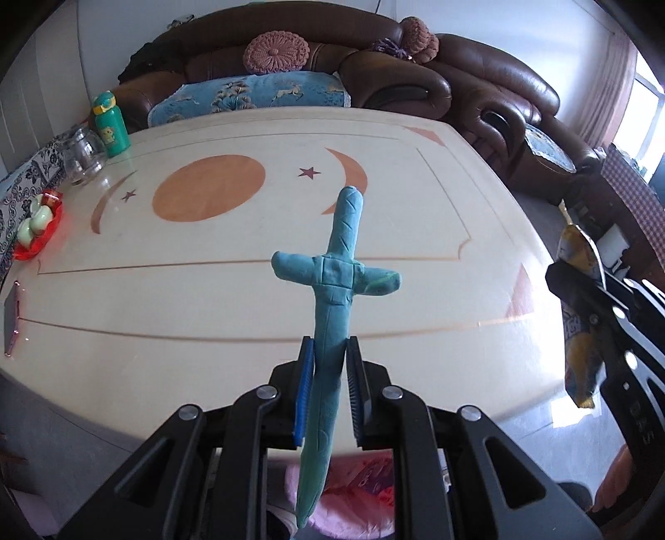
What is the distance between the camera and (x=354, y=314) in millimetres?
272

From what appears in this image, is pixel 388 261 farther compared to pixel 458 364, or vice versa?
pixel 388 261

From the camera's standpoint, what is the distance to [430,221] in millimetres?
366

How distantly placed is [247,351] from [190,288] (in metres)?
0.109

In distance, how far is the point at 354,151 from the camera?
46.4 cm

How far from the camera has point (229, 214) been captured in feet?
1.122

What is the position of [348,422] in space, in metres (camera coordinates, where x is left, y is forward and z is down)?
(-0.017, 0.210, 0.132)

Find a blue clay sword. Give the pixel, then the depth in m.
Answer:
(333, 308), 0.121 m

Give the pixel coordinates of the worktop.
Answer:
(208,299)

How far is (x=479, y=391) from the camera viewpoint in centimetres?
22.9

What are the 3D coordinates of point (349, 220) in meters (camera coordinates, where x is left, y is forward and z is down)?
(-0.010, 0.132, -0.032)

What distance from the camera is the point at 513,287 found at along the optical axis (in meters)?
0.311

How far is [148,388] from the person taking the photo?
0.202 metres

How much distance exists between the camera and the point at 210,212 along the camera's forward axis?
1.126 feet

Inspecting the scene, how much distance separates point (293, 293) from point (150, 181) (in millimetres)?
394

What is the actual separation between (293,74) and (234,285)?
1.221 metres

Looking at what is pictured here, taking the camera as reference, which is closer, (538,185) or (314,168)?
(314,168)

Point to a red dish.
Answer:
(40, 233)

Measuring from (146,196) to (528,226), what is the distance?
29.56 inches

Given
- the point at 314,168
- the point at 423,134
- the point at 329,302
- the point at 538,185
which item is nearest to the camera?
the point at 329,302
